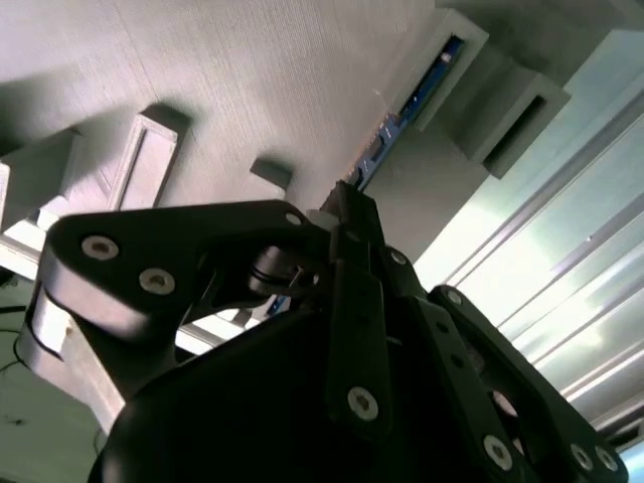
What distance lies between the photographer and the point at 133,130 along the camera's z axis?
0.501ft

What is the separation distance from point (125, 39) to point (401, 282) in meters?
0.13

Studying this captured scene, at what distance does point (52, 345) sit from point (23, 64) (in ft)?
0.43

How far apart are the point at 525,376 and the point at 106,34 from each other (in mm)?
178

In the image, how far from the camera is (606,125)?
6.38 inches

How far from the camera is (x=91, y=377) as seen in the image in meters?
0.07

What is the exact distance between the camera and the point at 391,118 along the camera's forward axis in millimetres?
144

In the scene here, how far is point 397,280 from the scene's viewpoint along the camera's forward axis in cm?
11.6

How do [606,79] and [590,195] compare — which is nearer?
[606,79]

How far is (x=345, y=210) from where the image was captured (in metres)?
0.14

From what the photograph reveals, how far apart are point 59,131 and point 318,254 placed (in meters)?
0.13

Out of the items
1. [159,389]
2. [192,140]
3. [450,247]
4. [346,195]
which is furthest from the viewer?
[450,247]

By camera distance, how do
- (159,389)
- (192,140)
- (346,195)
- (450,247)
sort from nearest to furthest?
(159,389), (346,195), (192,140), (450,247)

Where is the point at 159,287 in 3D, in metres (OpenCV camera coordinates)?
(-0.030, 0.009, 0.075)

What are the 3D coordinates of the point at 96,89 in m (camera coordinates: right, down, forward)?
(-0.089, -0.059, 0.156)

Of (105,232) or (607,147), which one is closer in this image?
(105,232)

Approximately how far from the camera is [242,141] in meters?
0.17

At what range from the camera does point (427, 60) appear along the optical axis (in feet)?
0.42

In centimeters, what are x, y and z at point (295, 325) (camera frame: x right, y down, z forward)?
(-0.5, 1.9, 8.6)

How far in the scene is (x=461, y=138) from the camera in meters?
0.16

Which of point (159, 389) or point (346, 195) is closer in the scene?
point (159, 389)

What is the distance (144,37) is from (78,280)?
0.375 feet

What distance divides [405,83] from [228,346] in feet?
0.33
